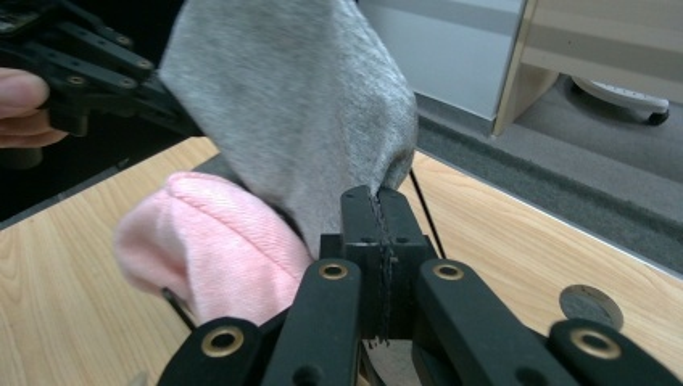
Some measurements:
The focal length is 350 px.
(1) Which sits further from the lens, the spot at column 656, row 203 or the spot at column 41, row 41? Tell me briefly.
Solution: Farther: the spot at column 656, row 203
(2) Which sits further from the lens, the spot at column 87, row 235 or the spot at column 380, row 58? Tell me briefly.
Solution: Farther: the spot at column 87, row 235
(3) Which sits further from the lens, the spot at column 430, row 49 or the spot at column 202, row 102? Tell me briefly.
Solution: Farther: the spot at column 430, row 49
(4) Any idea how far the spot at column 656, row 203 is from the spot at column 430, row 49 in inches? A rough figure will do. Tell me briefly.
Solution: I'd say 37 inches.
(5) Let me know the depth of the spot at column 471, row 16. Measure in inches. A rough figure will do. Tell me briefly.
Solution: Depth: 49 inches.
